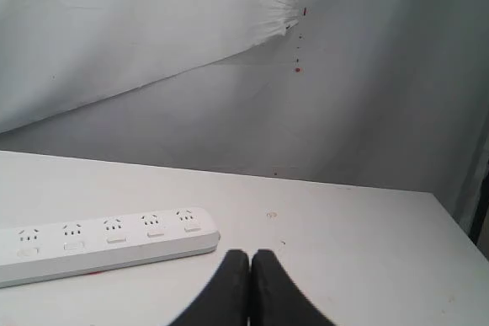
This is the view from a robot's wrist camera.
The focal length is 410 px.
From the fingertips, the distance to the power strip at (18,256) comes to 360 millimetres.
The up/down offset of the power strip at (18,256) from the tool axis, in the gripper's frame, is 132 millimetres down.
